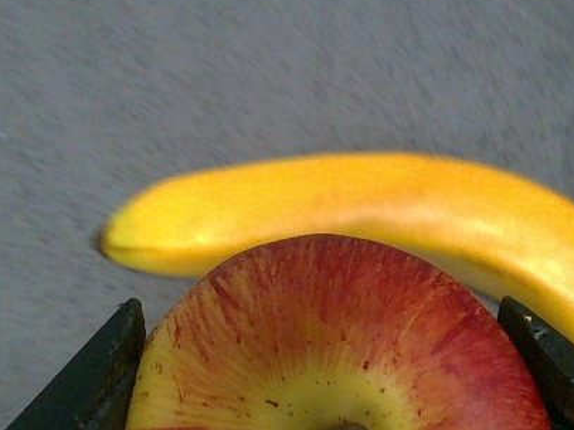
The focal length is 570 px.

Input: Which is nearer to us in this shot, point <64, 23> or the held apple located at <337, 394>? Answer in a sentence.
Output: Of point <64, 23> and the held apple located at <337, 394>, nearest the camera position is the held apple located at <337, 394>.
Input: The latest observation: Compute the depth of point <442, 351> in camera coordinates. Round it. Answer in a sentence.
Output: Along the camera's viewing axis, point <442, 351> is 8 cm out.
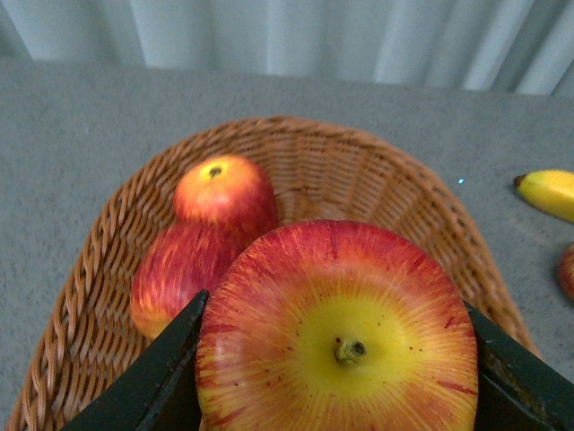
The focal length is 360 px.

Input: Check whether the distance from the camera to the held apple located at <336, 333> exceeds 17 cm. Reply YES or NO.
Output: NO
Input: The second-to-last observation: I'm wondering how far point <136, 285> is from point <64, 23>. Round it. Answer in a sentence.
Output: The straight-line distance between point <64, 23> and point <136, 285> is 16 cm.
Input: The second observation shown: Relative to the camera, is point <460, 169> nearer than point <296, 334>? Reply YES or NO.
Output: NO
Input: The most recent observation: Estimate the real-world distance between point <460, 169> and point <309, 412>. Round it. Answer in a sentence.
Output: The direct distance between point <460, 169> and point <309, 412> works out to 35 cm.
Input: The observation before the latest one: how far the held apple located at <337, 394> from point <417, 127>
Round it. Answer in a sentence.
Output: The distance from the held apple located at <337, 394> to point <417, 127> is 18 cm.
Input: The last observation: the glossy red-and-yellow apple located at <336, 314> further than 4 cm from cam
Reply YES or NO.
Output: YES
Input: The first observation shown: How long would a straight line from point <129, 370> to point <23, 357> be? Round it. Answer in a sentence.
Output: Measured in 3D, the distance from point <129, 370> to point <23, 357> is 13 cm.
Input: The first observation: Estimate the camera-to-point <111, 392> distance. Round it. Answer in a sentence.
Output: Relative to the camera, point <111, 392> sits at a depth of 8 cm.
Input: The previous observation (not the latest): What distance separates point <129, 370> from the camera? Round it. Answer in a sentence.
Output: The z-distance from the camera to point <129, 370> is 8 cm.
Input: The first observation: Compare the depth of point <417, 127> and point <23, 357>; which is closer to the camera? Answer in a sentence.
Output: Of point <23, 357> and point <417, 127>, the one nearer the lens is point <23, 357>.
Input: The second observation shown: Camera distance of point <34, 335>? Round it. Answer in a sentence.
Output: The distance from the camera to point <34, 335> is 24 cm.
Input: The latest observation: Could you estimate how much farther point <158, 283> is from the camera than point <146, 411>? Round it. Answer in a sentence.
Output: From the camera, point <158, 283> is more distant than point <146, 411> by 12 cm.
